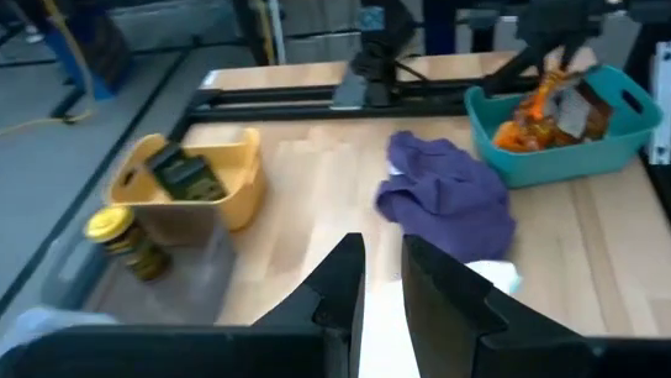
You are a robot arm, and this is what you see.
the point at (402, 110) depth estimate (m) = 0.656
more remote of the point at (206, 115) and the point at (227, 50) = point at (227, 50)
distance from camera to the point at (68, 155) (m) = 2.289
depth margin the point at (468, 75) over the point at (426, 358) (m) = 0.616
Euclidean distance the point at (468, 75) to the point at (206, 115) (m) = 0.482
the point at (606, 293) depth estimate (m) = 0.421
